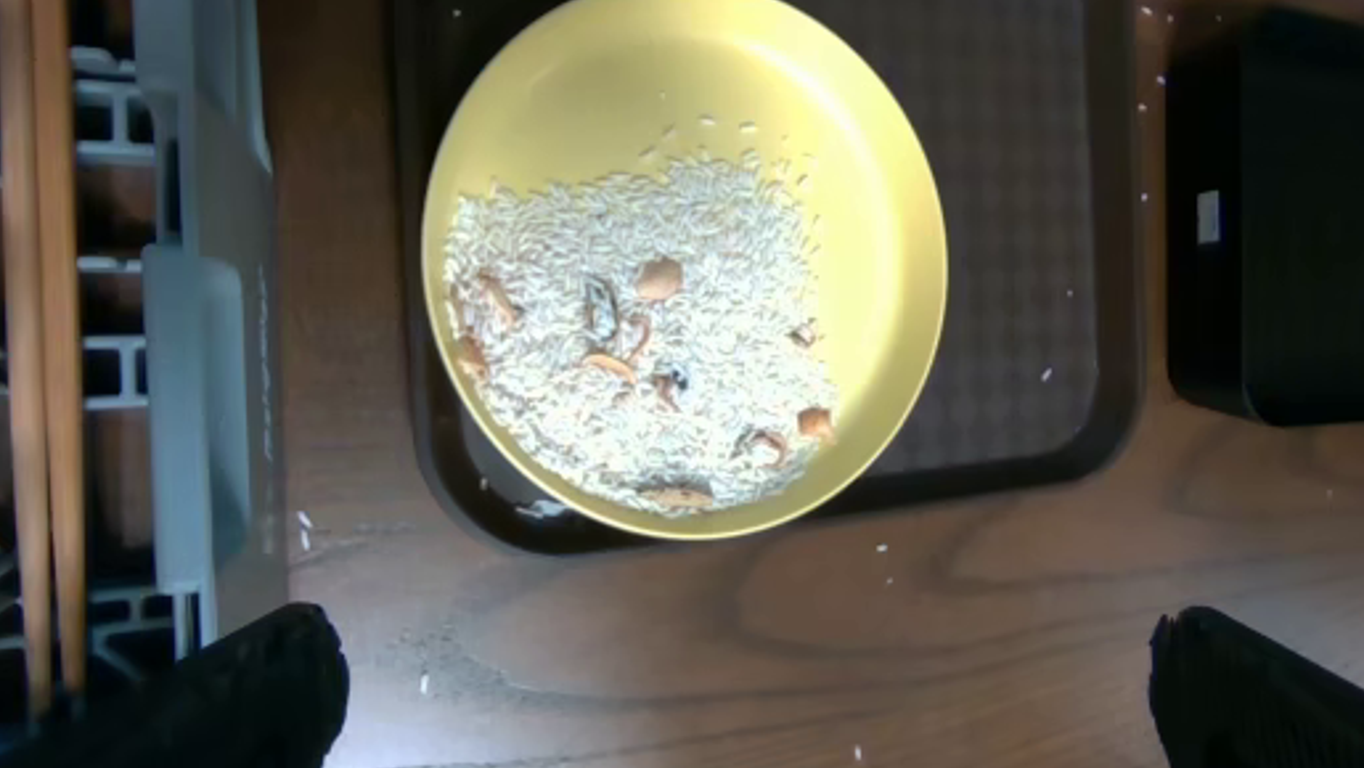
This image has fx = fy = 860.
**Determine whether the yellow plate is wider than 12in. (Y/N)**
N.

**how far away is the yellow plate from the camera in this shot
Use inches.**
11.5

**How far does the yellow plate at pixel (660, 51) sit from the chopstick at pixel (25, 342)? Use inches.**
7.8

